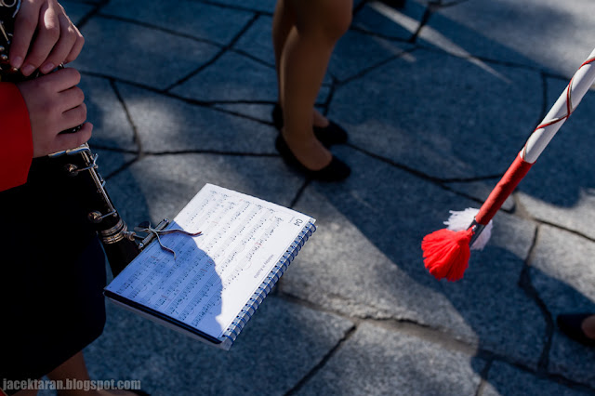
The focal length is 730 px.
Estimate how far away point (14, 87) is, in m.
0.815
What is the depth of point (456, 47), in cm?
207.7
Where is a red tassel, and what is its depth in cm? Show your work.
Location: (447, 253)
Endpoints: (437, 278), (456, 231)
Apparent size = sqrt((456 - 437)**2 + (278 - 231)**2) = 51 px
True size ~ 7.8 cm
Depth = focal length * true size / apparent size = 730 * 7.8 / 51 = 111.6 cm
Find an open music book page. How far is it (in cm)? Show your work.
Location: (213, 264)
Endpoints: (133, 310), (302, 214)
Apparent size = sqrt((302 - 133)**2 + (310 - 214)**2) = 194 px
True size ~ 24.9 cm
Depth = focal length * true size / apparent size = 730 * 24.9 / 194 = 93.7 cm
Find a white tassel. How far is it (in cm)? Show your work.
Location: (465, 224)
Endpoints: (450, 211), (488, 241)
Apparent size = sqrt((488 - 450)**2 + (241 - 211)**2) = 48 px
True size ~ 7.6 cm
Depth = focal length * true size / apparent size = 730 * 7.6 / 48 = 115.6 cm
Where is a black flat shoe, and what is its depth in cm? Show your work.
Location: (319, 131)
Endpoints: (271, 115), (347, 138)
Apparent size = sqrt((347 - 271)**2 + (138 - 115)**2) = 79 px
True size ~ 18.3 cm
Depth = focal length * true size / apparent size = 730 * 18.3 / 79 = 169.1 cm
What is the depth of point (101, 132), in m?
1.708
